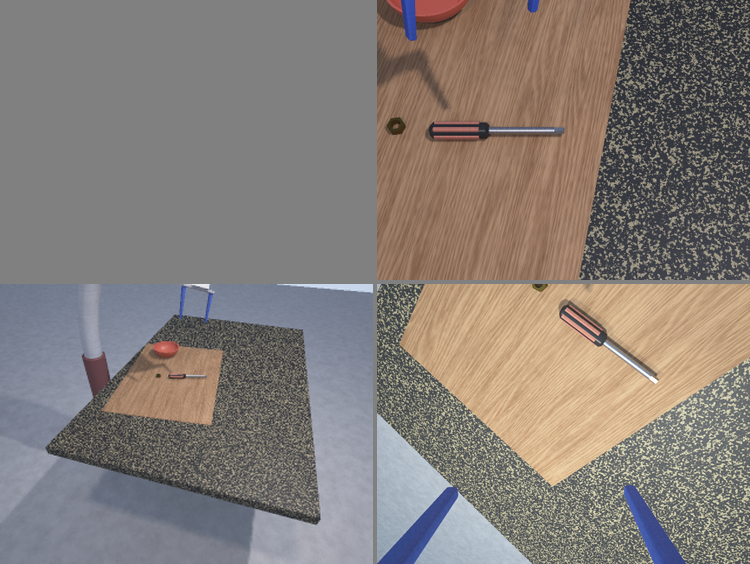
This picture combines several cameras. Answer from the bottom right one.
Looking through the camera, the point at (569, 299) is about 29.0 centimetres away.
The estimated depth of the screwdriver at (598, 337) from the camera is 28.4 centimetres.
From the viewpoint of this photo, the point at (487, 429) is 42.7 centimetres away.
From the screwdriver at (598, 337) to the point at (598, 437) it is 14.5 centimetres.
